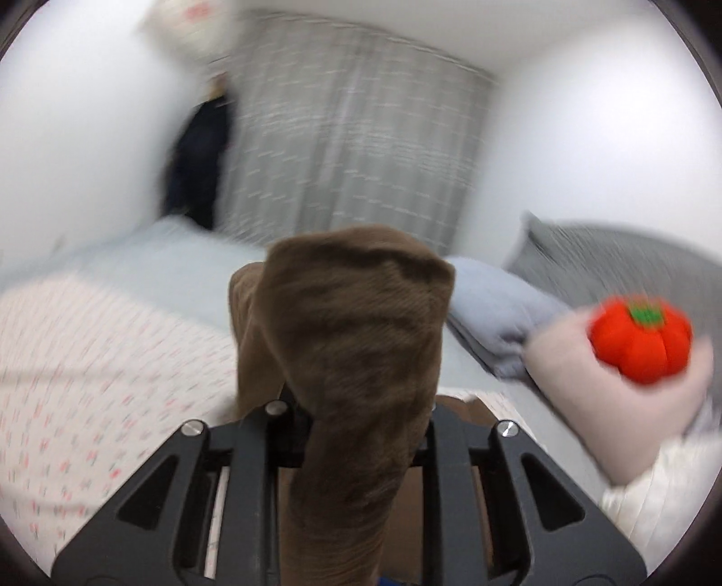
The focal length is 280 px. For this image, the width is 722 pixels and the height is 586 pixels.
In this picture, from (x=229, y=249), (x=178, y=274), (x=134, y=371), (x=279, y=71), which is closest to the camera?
(x=134, y=371)

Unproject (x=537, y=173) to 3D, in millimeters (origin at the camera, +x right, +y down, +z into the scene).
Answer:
(1286, -769, 1472)

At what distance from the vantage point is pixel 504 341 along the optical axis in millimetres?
674

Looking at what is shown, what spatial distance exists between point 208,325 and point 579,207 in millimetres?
1765

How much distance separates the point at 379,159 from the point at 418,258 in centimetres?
229.6

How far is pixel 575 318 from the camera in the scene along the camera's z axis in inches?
23.70

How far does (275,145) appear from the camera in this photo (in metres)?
1.990

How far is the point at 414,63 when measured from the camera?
1.870m

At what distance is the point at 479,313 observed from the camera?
788mm

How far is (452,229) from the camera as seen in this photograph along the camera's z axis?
2331mm

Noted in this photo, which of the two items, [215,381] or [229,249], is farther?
[229,249]

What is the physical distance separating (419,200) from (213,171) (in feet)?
5.605

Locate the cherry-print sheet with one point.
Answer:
(90,360)

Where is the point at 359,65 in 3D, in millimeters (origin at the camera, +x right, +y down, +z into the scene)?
(81, -1909, 1848)

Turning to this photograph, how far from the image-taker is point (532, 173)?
152.9 cm

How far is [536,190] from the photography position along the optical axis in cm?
148.3

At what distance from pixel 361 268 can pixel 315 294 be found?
0.013 meters

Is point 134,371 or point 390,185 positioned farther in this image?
point 390,185
